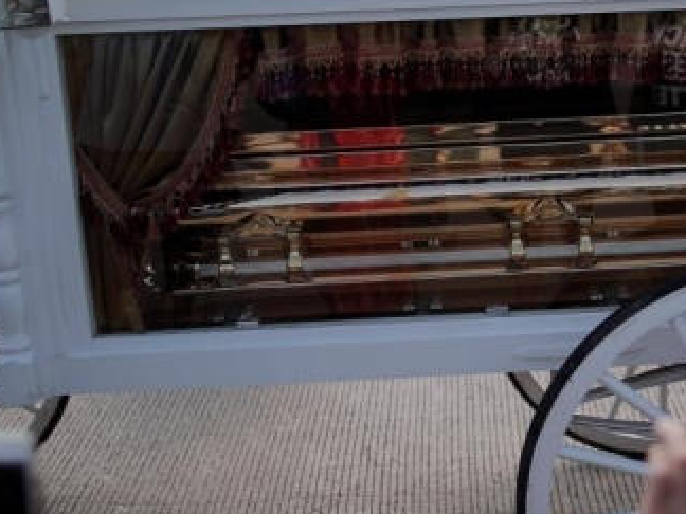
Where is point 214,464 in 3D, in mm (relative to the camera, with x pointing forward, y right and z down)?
(4416, -399, 662)

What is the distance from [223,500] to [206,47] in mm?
1749

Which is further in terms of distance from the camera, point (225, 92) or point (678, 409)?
point (678, 409)

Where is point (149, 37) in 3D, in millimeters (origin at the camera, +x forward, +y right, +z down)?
(2887, -413, -478)

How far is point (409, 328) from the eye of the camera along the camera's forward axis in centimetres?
298

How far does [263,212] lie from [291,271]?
0.51 feet

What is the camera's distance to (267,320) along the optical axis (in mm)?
3154

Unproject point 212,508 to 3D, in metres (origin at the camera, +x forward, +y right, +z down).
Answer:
(4.12, -0.38, 0.75)

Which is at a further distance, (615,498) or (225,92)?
(615,498)

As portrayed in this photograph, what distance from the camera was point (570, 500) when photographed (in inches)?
158

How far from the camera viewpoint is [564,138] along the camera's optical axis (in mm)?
3073

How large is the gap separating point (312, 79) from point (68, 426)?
7.24ft

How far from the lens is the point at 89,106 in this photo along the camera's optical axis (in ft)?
9.69

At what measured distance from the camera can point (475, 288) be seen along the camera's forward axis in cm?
312

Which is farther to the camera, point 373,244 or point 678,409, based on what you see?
point 678,409

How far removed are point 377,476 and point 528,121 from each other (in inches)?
61.6

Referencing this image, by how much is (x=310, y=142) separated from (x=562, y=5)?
0.78 metres

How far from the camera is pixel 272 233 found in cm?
321

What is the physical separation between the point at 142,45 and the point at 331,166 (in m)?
0.55

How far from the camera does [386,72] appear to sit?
9.63 feet

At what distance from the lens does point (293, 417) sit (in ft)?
15.5
